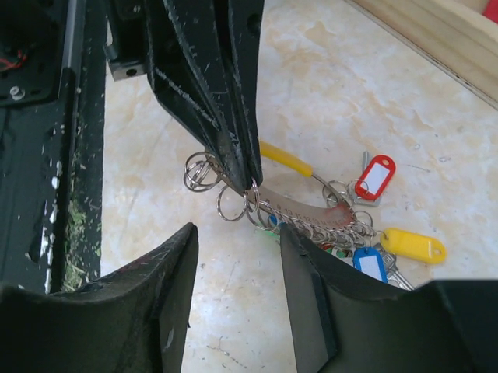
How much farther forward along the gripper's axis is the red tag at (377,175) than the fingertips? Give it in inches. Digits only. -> 4
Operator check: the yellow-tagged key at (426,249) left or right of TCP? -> right
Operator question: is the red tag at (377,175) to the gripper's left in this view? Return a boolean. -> False
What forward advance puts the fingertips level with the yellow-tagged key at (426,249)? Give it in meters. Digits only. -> 0.03
